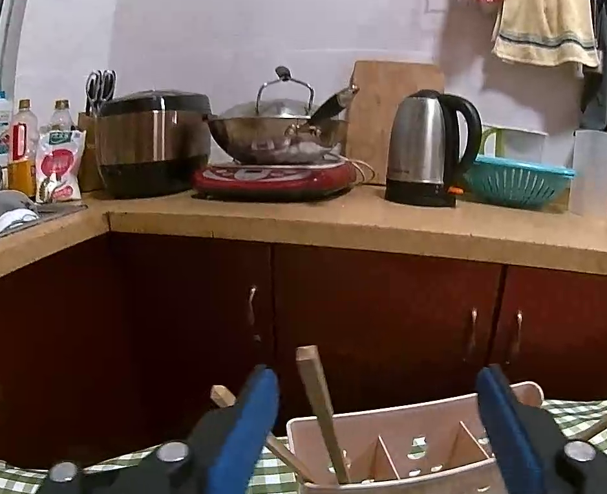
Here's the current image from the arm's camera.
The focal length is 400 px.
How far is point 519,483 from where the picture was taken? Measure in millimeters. Roughly 63 millimeters.
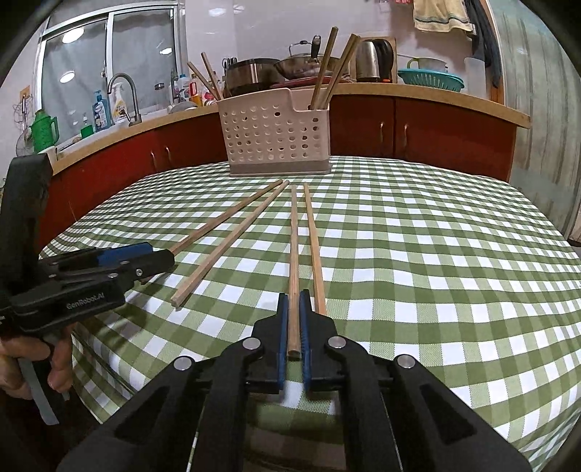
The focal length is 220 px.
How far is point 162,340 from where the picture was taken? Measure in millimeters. Roughly 116 millimeters.
